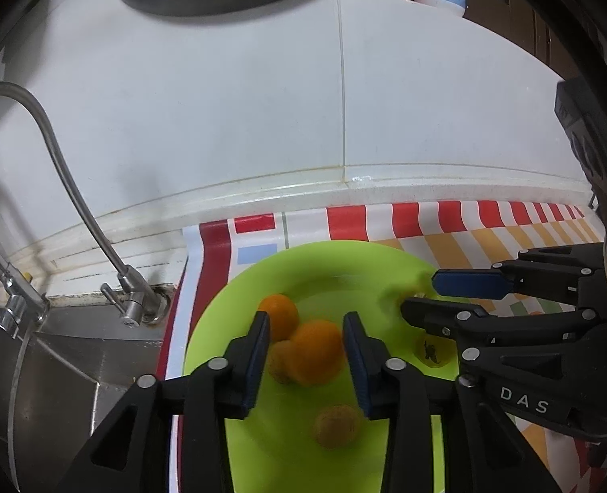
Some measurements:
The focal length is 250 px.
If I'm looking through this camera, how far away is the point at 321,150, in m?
0.228 m
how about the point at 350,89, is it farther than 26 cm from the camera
No
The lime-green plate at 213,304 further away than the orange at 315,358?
Yes
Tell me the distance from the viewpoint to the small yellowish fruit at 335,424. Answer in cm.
10.5 cm
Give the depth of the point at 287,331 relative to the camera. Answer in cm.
16.0 cm
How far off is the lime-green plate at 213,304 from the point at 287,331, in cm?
6.2 cm
